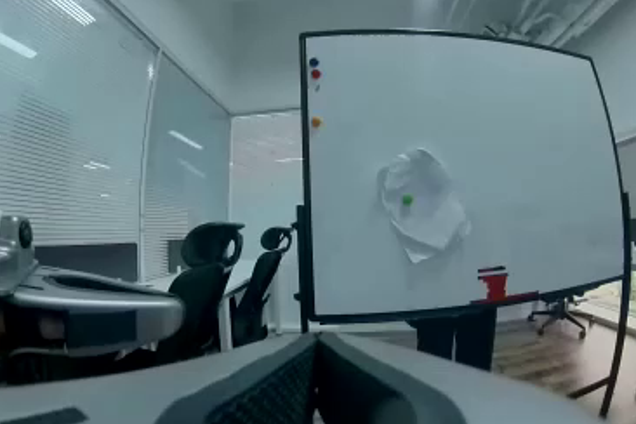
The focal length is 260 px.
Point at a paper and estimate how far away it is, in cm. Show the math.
Pixel: (419, 195)
Endpoints: (398, 155), (445, 248)
Span in the image = sqrt((445 - 398)^2 + (248 - 155)^2) = 104 px
True span ≈ 29.4 cm
Distance = focal length * true span / span in the image = 260 * 29.4 / 104 = 73.5 cm
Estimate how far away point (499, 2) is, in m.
2.129
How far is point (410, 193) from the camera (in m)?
0.708
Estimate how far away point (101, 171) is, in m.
1.201
